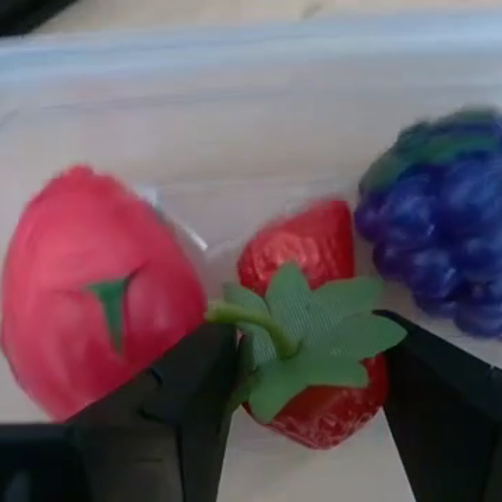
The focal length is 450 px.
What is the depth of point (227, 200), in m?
0.141
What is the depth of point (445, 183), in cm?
9.8
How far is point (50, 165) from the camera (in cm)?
13.8
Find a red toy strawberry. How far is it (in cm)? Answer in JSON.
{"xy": [311, 391], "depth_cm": 8.9}
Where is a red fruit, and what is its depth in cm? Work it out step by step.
Pixel: (91, 237)
Edge pixels: (1, 346), (164, 224)
Apparent size = √((164 - 1)² + (346 - 224)²) = 204 px
True size ≈ 4.2 cm
Distance from the camera = focal length · true size / apparent size = 450 · 4.2 / 204 = 9.3 cm
